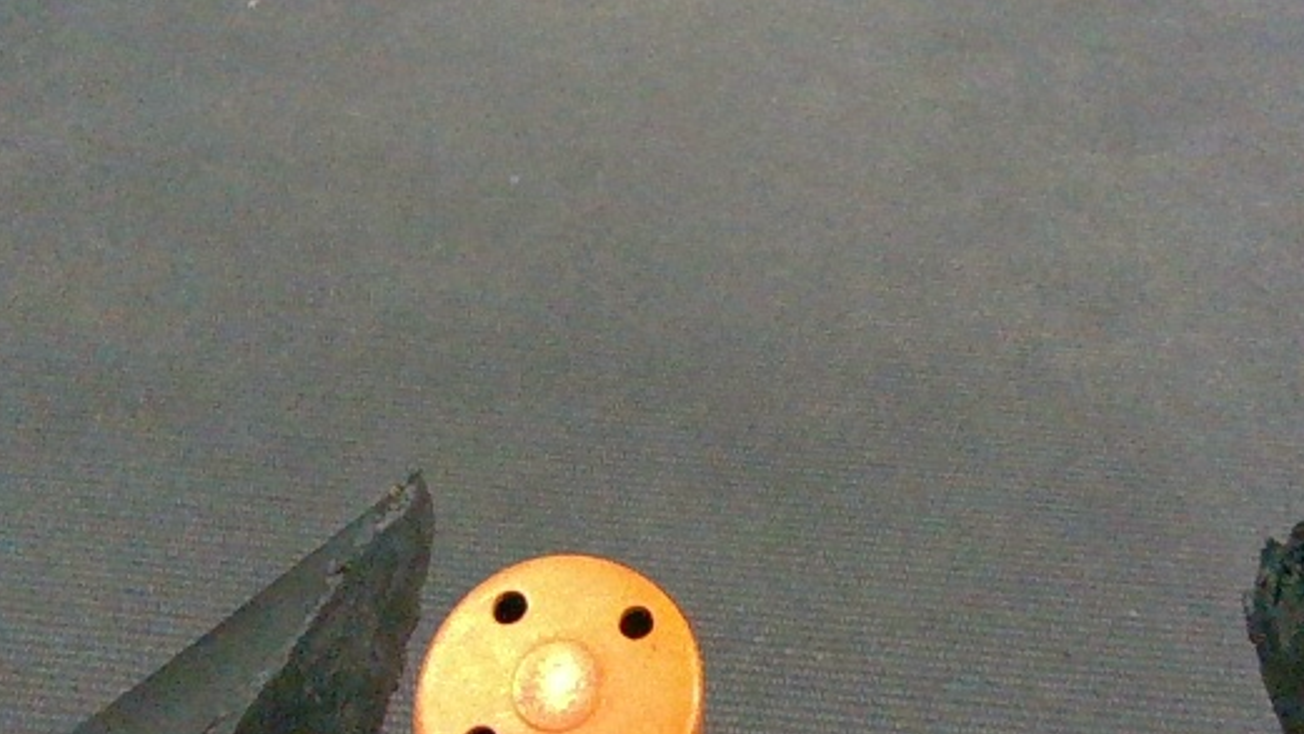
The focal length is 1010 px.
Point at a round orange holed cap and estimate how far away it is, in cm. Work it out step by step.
Location: (564, 685)
Edge pixels: (416, 715), (702, 715)
Span in the image = 702 - 416 = 286 px
Physical span ~ 4.3 cm
Depth = focal length * physical span / span in the image = 1010 * 4.3 / 286 = 15.2 cm
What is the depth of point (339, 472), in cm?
27.7
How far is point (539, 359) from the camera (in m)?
0.31
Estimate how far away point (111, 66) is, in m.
0.42
